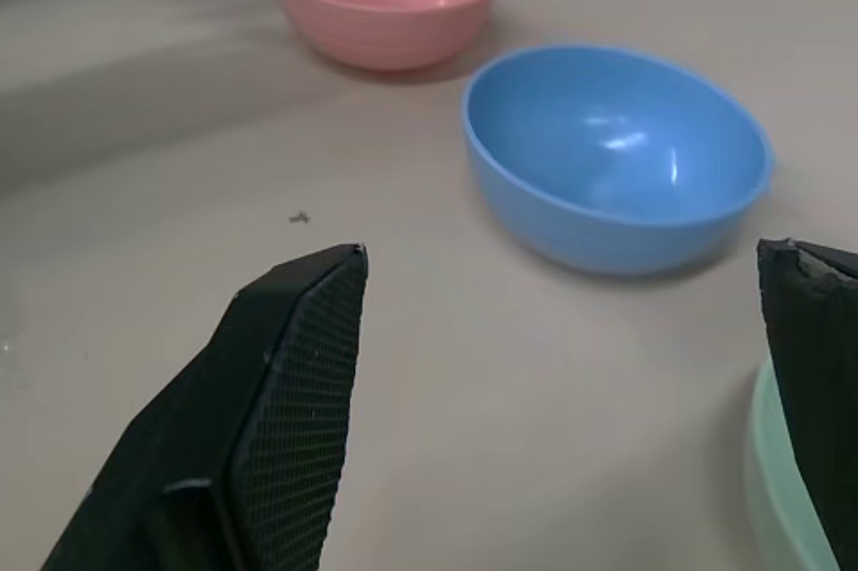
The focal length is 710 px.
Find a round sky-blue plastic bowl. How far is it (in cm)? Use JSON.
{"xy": [616, 157], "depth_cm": 34.0}
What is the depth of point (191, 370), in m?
0.067
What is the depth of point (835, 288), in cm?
7.8
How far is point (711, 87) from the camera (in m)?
0.332
